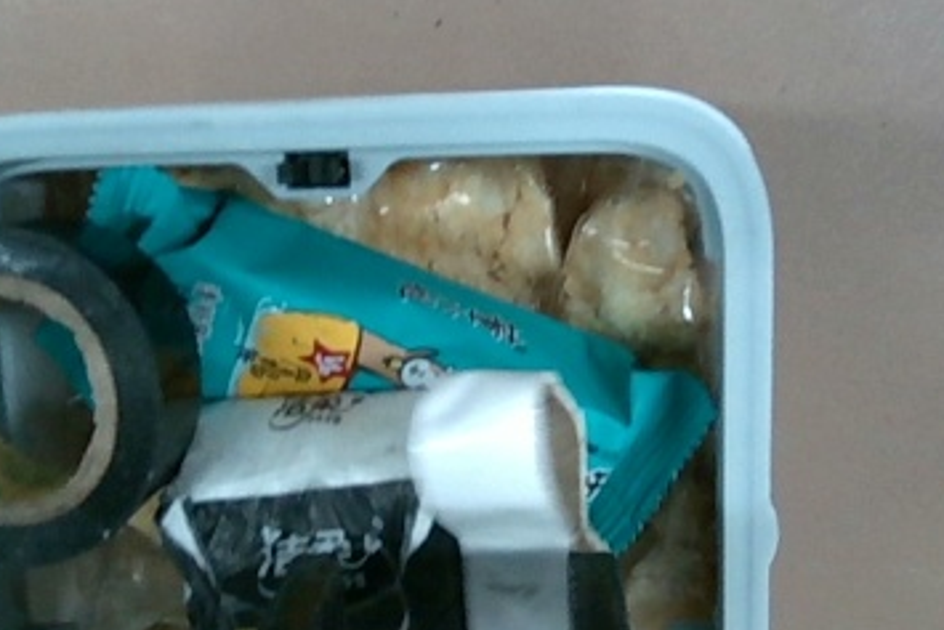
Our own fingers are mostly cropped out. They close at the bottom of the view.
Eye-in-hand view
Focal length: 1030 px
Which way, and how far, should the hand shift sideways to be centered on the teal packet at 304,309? Left 3cm.
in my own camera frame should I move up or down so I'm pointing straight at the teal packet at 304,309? Up.
